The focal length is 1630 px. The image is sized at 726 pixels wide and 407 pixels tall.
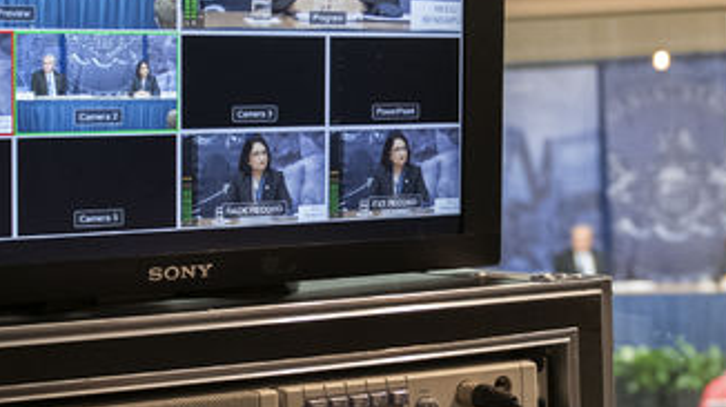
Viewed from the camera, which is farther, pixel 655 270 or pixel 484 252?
pixel 655 270

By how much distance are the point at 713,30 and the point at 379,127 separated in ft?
6.10

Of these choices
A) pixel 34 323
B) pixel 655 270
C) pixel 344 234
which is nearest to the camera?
pixel 34 323

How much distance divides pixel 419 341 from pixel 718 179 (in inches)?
77.7

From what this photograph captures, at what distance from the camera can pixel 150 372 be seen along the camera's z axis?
1962mm

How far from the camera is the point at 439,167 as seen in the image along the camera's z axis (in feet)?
7.65

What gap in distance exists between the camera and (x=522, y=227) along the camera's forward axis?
408 cm

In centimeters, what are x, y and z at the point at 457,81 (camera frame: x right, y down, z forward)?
(13, -17, 232)

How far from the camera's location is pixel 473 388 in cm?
218

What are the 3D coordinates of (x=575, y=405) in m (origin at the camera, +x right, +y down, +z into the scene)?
(0.30, 0.29, 2.29)

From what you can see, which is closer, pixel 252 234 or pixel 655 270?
pixel 252 234

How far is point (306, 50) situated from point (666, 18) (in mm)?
1906

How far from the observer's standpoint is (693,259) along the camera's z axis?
3994 mm

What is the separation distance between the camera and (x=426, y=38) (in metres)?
2.30

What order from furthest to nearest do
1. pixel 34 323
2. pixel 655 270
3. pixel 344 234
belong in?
pixel 655 270
pixel 344 234
pixel 34 323

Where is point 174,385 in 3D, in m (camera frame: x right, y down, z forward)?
(-0.23, 0.23, 2.01)

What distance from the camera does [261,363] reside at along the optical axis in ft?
6.70

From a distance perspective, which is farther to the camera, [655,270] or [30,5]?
[655,270]

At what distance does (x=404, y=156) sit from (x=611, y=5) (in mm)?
1516

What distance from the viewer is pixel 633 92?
13.0 feet

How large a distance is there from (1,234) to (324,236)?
455mm

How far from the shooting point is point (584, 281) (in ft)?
7.62

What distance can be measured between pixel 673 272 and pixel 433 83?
1.87 metres
